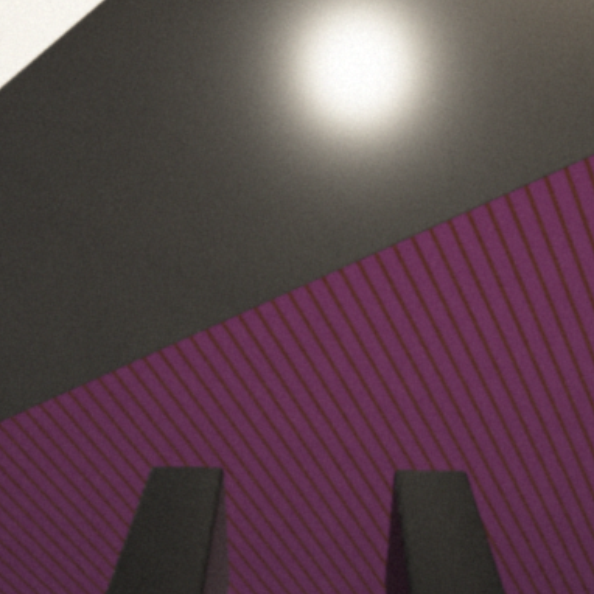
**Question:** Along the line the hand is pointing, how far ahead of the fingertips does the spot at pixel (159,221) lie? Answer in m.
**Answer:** 0.368 m in the pointing direction.

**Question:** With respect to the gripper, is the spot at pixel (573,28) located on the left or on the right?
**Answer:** The answer is right.

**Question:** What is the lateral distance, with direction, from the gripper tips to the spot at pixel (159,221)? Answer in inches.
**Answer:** My estimate is 3.8 in left.

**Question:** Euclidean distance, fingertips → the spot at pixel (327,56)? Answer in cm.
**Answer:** It's 36.6 cm.

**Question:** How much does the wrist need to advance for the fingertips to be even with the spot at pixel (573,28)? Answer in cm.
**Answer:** Still 36.6 cm.

